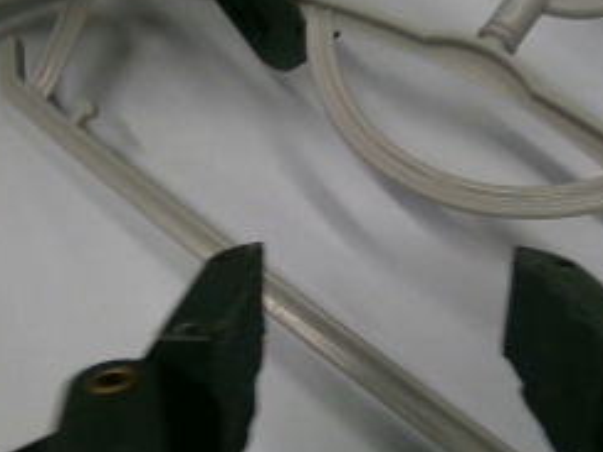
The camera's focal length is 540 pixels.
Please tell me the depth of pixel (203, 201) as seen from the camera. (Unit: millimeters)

208

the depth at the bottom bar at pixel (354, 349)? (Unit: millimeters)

167

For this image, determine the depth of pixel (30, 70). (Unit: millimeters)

261

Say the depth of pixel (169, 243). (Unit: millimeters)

199

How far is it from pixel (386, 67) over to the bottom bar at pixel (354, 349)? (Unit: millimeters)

134

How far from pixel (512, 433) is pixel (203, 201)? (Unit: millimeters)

134

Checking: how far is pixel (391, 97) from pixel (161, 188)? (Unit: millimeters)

103

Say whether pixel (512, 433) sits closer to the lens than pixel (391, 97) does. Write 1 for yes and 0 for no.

1

